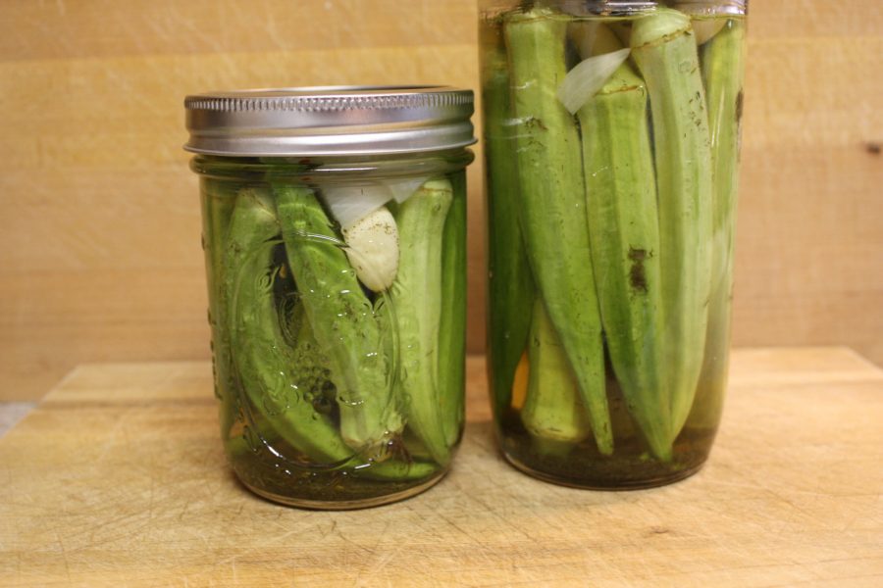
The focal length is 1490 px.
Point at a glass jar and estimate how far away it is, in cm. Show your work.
Position in the image: (336, 284)
Edge pixels: (327, 90), (344, 508)
Size in the image = √((344 - 327)² + (508 - 90)²) = 418 px
Real size ≈ 13.4 cm
Distance = focal length · real size / size in the image = 1490 · 13.4 / 418 = 47.8 cm
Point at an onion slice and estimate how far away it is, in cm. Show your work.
Position in the image: (354, 201)
Edge pixels: (328, 206), (392, 194)
Size in the image = √((392 - 328)² + (206 - 194)²) = 65 px
Real size ≈ 2.1 cm
Distance = focal length · real size / size in the image = 1490 · 2.1 / 65 = 48.1 cm
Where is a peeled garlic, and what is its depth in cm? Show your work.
Position in the image: (374, 248)
Edge pixels: (372, 211), (376, 291)
Size in the image = √((376 - 372)² + (291 - 211)²) = 80 px
Real size ≈ 2.5 cm
Distance = focal length · real size / size in the image = 1490 · 2.5 / 80 = 46.6 cm
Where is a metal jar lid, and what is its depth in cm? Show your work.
Position in the image: (330, 122)
Edge pixels: (186, 123), (469, 118)
Size in the image = √((469 - 186)² + (123 - 118)²) = 283 px
Real size ≈ 8.7 cm
Distance = focal length · real size / size in the image = 1490 · 8.7 / 283 = 45.8 cm
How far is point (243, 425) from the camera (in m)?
0.495
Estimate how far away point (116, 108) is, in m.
0.625
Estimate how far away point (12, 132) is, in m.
0.629
